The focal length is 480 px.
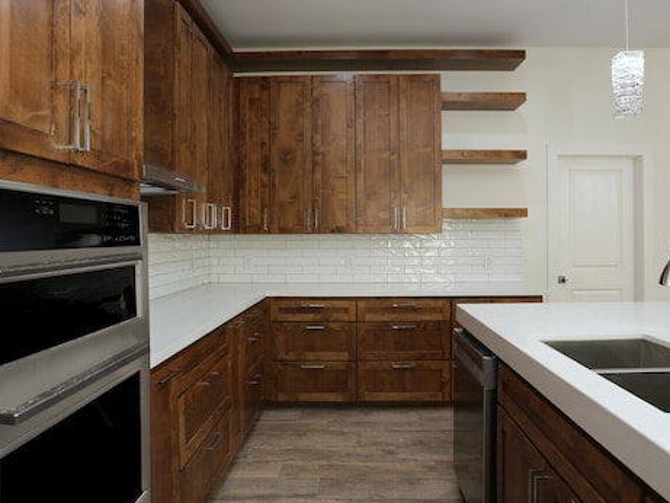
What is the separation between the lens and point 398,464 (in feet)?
9.12

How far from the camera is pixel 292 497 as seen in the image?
8.05 ft

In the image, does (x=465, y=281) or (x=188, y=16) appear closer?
(x=188, y=16)

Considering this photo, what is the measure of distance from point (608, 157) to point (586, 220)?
0.59 metres

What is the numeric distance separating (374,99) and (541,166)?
63.3 inches

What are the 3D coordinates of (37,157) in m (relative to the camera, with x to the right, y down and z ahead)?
(-0.65, -0.21, 1.09)

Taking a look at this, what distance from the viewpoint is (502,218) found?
4153 mm

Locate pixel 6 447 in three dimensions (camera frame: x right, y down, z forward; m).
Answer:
(-0.61, 0.36, 0.93)

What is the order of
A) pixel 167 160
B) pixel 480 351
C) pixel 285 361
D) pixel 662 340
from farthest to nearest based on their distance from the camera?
pixel 285 361 → pixel 167 160 → pixel 480 351 → pixel 662 340

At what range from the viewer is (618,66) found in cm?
248

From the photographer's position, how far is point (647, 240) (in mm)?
4135

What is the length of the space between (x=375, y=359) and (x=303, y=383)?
0.58 m

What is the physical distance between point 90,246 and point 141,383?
0.51 meters

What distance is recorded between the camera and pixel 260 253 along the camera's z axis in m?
4.28

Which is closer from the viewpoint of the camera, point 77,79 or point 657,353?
point 77,79

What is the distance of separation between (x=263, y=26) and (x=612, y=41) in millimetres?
2889

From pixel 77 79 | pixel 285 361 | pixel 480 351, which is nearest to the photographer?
pixel 77 79

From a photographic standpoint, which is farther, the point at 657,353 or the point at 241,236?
the point at 241,236

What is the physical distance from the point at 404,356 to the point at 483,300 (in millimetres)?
723

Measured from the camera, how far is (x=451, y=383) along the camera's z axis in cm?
358

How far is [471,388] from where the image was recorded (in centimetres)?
199

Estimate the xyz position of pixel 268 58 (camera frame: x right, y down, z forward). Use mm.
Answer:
(-534, -1554, 3919)

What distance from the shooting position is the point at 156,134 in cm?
274
